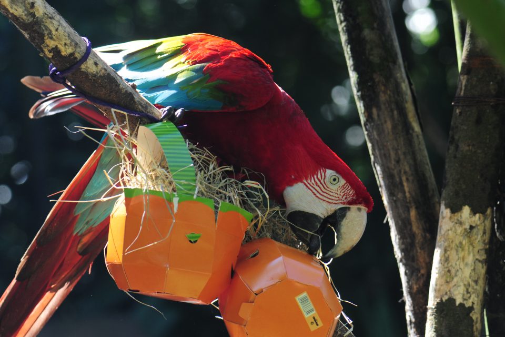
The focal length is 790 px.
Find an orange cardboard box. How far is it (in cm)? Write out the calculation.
Pixel: (172, 229)
Edge pixels: (154, 124), (186, 300)
Span in the image = √((186 − 154)² + (300 − 124)²) = 179 px
Physical span ≈ 21.4 cm
Distance from the camera = focal length × physical span ÷ span in the image = 790 × 21.4 ÷ 179 = 94.4 cm
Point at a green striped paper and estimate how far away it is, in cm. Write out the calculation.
Pixel: (175, 156)
Edge pixels: (161, 122), (192, 194)
Span in the image = √((192 − 161)² + (194 − 122)²) = 78 px
Physical span ≈ 9.6 cm
Distance from the camera = focal length × physical span ÷ span in the image = 790 × 9.6 ÷ 78 = 97.2 cm
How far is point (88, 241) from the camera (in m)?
1.322
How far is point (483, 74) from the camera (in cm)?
117.8
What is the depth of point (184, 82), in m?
1.252
